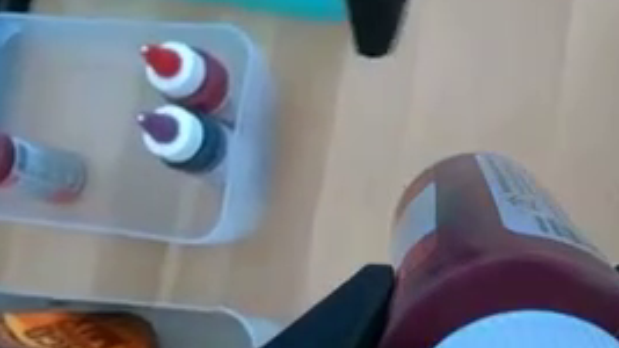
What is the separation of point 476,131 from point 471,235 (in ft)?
1.233

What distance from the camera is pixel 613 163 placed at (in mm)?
422

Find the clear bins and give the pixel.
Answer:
(91, 161)

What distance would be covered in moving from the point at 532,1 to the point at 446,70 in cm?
7.0

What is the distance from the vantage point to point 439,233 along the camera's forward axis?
0.095m

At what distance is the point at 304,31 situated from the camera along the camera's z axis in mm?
502

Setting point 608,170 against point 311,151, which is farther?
point 311,151

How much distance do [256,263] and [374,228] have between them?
0.079 meters

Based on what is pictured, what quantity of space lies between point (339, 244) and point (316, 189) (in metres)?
0.039

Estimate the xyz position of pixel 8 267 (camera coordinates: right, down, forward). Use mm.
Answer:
(-197, 63, 538)

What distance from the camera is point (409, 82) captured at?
0.472 m

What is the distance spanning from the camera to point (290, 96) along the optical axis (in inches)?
19.54

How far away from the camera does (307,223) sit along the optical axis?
47.7 centimetres

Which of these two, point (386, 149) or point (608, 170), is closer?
point (608, 170)

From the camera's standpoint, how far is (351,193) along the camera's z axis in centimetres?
47.1

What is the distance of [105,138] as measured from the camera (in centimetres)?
53.4

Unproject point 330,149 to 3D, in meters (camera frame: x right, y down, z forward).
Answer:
(0.015, -0.016, 0.481)

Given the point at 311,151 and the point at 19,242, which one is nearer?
the point at 311,151
